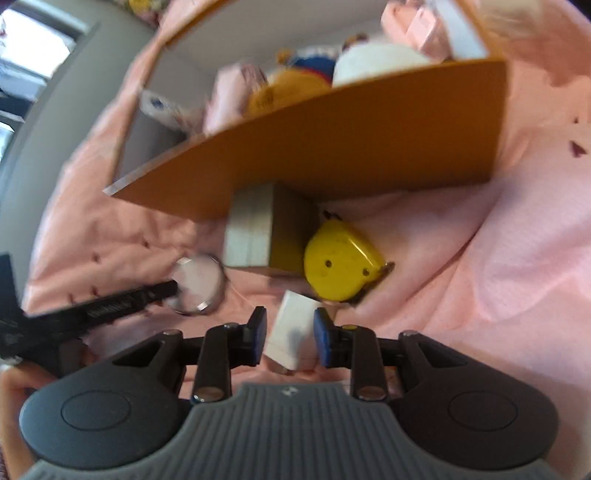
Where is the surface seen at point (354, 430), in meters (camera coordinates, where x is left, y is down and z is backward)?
(-0.013, 0.036, -0.045)

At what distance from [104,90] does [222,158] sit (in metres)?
1.88

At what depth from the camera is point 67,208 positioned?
0.27 metres

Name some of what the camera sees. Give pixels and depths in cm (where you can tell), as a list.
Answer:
- gold box [259, 229]: 16.7 cm
- white block [294, 332]
- orange box [332, 155]: 13.3 cm
- yellow tape measure [338, 264]: 17.0 cm

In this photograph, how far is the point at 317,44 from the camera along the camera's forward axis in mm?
250

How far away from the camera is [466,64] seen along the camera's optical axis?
61 millimetres

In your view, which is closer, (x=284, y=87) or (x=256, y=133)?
(x=256, y=133)

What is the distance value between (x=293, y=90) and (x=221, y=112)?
4.8 centimetres

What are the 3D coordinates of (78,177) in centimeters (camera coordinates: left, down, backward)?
(28.8, -9.6, -28.5)

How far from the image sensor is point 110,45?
4.028 ft

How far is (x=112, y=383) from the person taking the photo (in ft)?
0.17

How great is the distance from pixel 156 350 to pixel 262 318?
0.168 ft

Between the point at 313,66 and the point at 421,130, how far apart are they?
0.362 ft

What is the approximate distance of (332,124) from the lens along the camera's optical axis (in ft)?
0.35

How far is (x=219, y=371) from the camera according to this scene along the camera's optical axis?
0.07 m

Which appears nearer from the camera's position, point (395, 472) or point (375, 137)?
point (395, 472)

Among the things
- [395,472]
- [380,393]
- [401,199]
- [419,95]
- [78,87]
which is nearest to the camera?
[395,472]

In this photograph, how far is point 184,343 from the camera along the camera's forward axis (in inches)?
3.37
